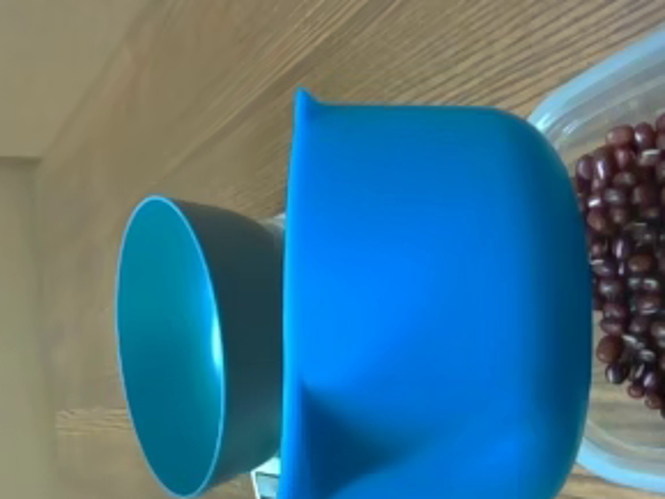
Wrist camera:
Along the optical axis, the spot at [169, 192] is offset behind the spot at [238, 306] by 33 centimeters.
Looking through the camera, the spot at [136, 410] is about 46 centimeters away.
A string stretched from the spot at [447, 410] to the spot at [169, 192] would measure 61 centimeters.
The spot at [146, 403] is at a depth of 47 centimeters.
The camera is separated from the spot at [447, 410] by 9 centimeters.
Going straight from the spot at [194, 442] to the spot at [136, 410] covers 4 centimeters.
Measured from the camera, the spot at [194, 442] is 45 centimeters away.
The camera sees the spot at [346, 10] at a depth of 43 centimeters.
